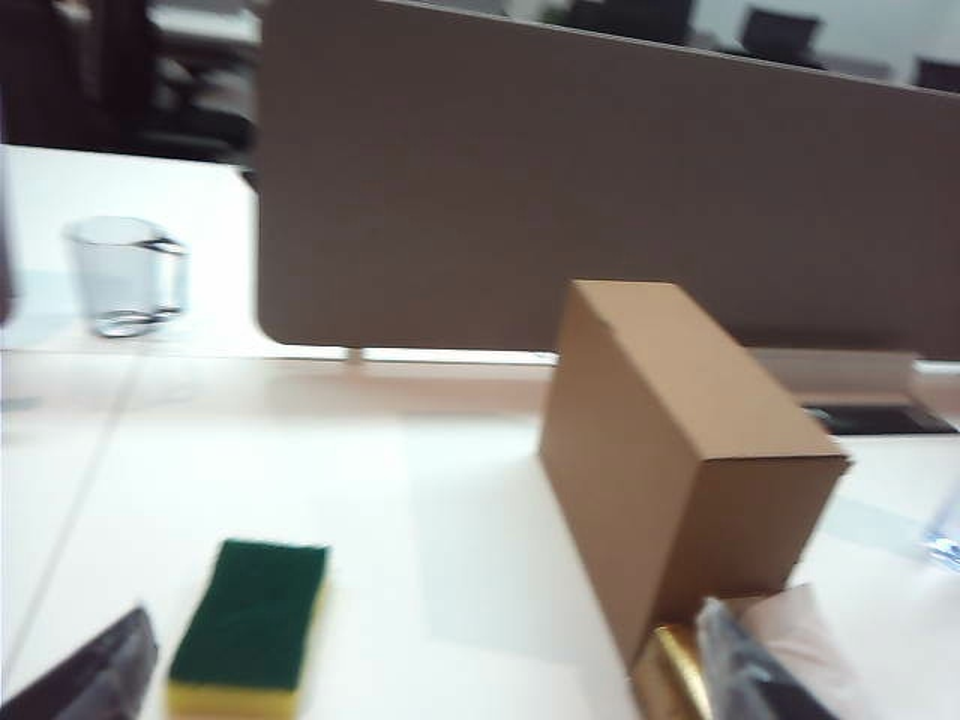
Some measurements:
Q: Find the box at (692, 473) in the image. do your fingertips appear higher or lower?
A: Lower.
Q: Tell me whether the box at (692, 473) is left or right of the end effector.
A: Right.
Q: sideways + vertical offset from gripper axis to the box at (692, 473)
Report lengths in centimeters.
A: Right 11.3 cm; down 14.7 cm.
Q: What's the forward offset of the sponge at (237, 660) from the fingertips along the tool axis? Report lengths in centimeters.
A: Roughly 18.2 cm.
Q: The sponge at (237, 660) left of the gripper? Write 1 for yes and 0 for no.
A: 1
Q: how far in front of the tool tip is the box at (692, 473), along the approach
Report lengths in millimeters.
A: Roughly 224 mm.
